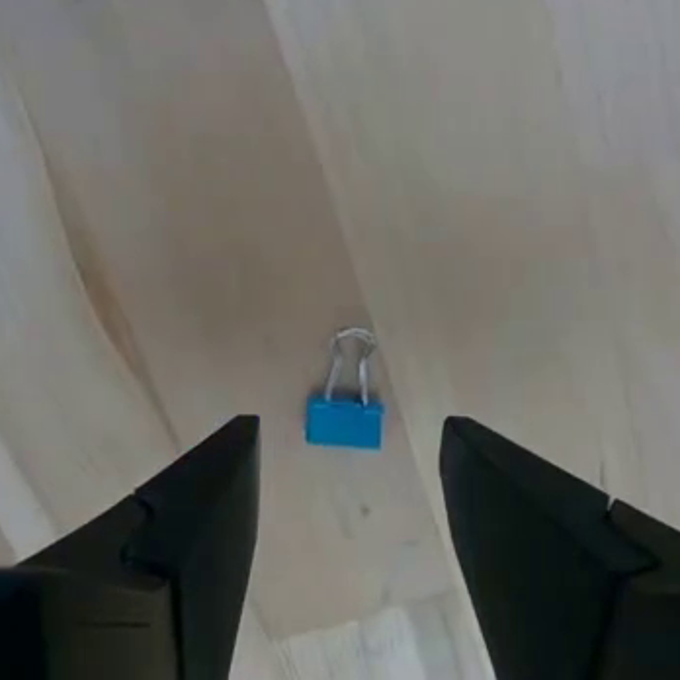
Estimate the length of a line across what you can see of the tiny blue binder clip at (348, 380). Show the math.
Physical size: about 2.6 cm
Edge pixels: (342, 447), (353, 328)
Size in pixels = sqrt((353 - 342)^2 + (447 - 328)^2) = 120 px
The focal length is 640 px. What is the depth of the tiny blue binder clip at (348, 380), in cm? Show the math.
Distance from the camera = focal length * physical size / size in pixels = 640 * 2.6 / 120 = 13.9 cm
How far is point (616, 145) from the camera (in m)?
0.120
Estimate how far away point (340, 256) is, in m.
0.126
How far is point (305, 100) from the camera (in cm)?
11.8
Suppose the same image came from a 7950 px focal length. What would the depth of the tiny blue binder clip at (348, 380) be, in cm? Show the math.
Distance from the camera = focal length * physical size / size in pixels = 7950 * 2.6 / 120 = 172.2 cm
